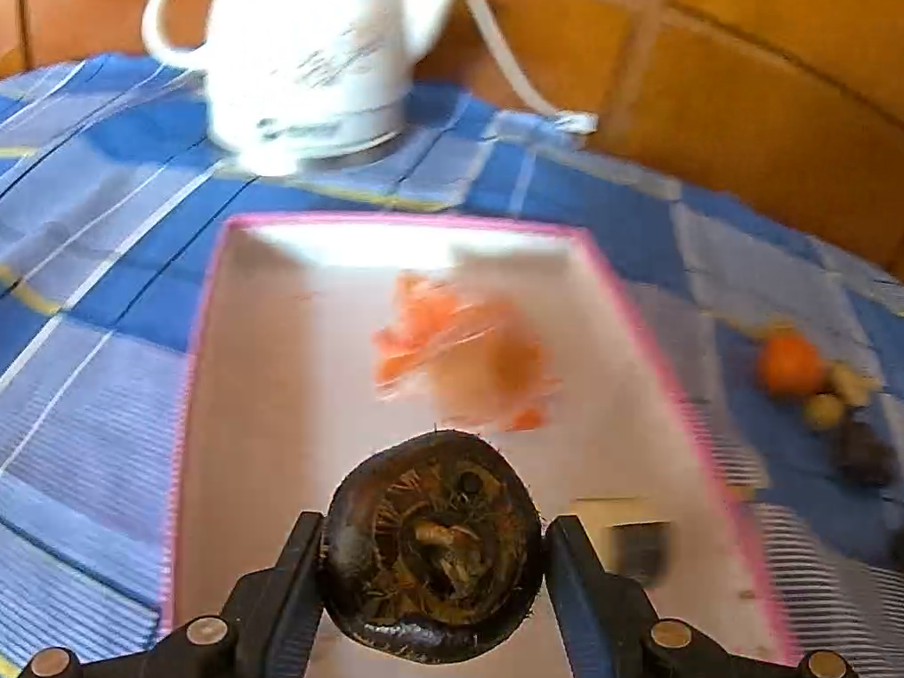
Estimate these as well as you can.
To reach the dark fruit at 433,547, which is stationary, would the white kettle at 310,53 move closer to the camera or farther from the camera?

closer

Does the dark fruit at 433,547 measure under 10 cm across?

yes

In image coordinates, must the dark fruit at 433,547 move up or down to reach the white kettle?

up

